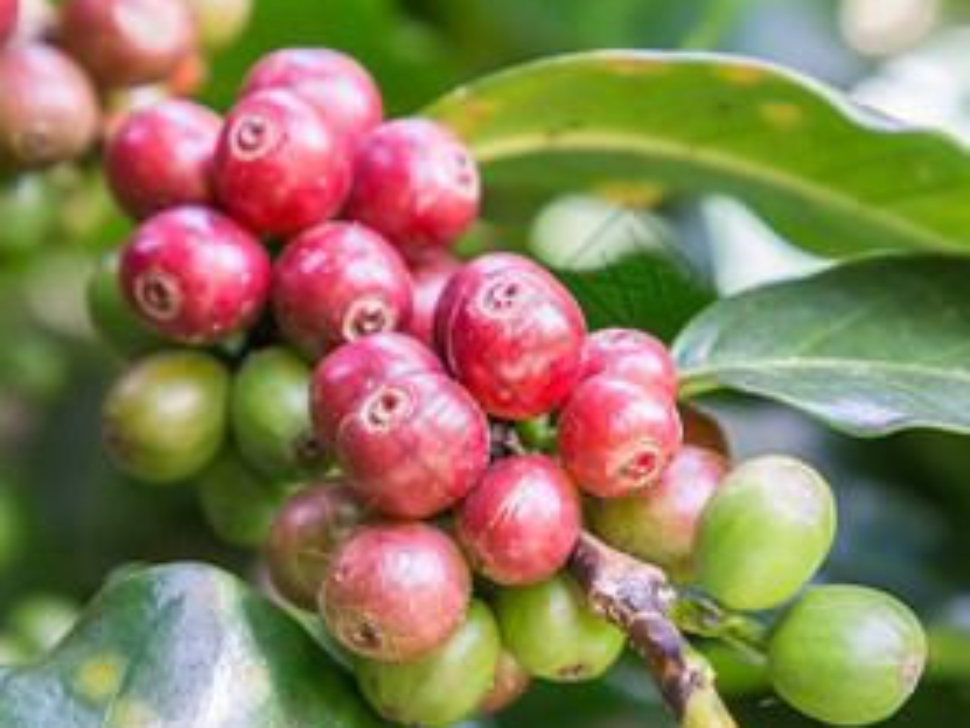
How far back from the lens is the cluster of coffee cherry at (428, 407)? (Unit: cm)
Around 20.6 cm
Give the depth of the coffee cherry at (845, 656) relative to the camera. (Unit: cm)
Around 20.6 cm
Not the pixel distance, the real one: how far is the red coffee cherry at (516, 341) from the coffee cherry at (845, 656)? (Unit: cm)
Around 4.1 cm
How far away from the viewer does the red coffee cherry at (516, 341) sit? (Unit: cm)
Around 20.9 cm
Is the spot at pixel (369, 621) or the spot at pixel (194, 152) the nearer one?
The spot at pixel (369, 621)
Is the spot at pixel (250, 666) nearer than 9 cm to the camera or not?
No
